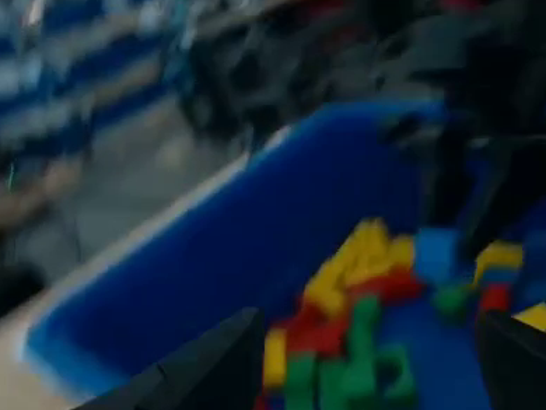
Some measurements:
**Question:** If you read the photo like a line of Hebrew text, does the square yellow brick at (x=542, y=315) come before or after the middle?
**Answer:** before

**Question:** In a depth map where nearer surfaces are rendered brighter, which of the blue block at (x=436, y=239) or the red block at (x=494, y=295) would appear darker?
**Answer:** the red block

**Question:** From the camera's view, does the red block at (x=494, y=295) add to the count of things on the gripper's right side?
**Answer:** yes

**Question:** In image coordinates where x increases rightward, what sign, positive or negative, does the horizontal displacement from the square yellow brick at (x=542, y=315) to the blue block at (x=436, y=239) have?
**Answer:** negative

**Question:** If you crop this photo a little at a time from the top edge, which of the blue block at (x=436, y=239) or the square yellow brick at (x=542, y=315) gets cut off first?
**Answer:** the blue block

